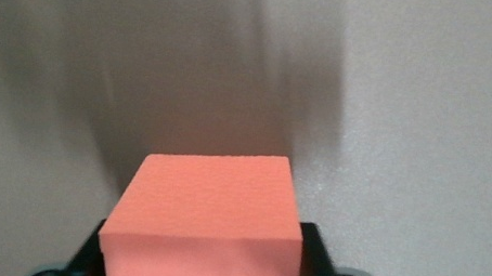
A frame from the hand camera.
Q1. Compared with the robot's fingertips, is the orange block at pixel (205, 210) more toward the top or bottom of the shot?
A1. Top

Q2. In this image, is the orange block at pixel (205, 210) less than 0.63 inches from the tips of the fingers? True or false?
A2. False

